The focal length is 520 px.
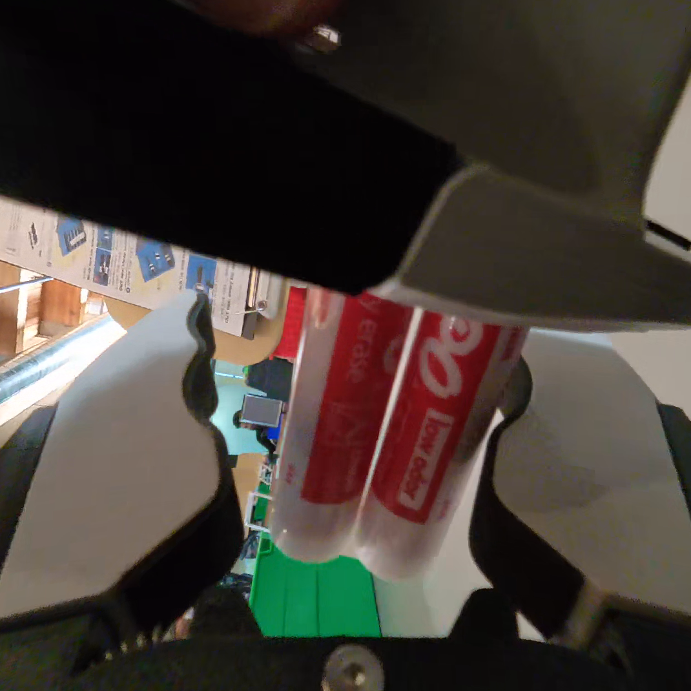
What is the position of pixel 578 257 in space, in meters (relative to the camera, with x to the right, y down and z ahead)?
(0.023, -0.009, 0.051)

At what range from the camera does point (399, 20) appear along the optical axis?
0.147ft

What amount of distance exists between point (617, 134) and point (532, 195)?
0.01m

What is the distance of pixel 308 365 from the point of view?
8.9 cm

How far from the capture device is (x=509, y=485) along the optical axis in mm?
74

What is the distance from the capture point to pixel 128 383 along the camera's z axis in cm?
9.4

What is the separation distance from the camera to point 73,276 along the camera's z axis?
64.9 centimetres

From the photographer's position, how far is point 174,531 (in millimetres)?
69

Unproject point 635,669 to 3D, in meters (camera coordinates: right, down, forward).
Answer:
(0.030, 0.034, 0.055)

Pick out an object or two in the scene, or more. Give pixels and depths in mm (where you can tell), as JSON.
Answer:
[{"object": "printed poster", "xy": [120, 248]}, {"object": "green bin", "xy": [314, 597], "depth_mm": 421}]

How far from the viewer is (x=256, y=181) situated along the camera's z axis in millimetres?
42

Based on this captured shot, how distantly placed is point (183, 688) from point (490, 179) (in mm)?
55

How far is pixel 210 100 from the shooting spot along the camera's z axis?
0.127ft
